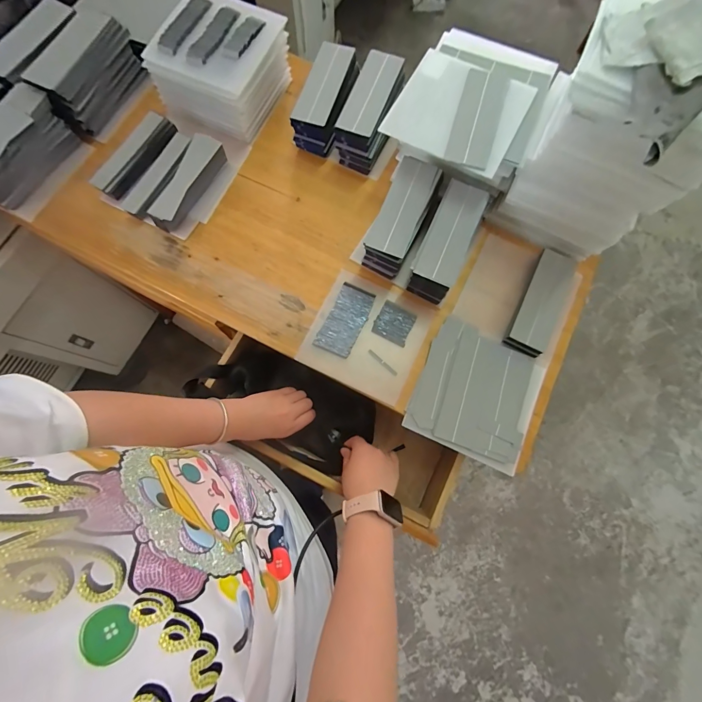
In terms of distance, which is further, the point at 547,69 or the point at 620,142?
the point at 547,69

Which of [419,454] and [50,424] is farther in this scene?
[419,454]

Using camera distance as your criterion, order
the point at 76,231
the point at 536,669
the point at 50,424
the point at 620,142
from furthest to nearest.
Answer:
the point at 536,669
the point at 76,231
the point at 620,142
the point at 50,424

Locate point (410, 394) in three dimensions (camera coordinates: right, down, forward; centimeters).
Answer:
(8.3, 6.0, 47.5)

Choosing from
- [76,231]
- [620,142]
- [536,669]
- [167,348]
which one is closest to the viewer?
[620,142]

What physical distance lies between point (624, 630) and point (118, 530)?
5.029ft

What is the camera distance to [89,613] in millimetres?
165

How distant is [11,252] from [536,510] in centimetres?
155.2

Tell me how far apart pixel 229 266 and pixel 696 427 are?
168.4 centimetres

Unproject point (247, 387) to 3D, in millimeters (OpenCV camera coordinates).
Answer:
(-171, 60, 569)

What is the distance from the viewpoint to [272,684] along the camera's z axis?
11.52 inches

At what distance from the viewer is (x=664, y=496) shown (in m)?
1.18

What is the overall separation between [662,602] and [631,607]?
4.17 inches

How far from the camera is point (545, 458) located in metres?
1.22

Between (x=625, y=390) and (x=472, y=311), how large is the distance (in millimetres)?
1180

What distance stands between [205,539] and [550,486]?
128.4 centimetres

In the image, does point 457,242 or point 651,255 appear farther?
point 651,255

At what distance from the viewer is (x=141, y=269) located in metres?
0.52

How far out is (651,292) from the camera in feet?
4.68

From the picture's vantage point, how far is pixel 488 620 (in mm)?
1083

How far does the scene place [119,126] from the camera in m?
0.57

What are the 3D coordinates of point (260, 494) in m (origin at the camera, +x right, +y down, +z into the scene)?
(-0.105, 0.166, 0.399)

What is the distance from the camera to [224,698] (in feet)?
0.58
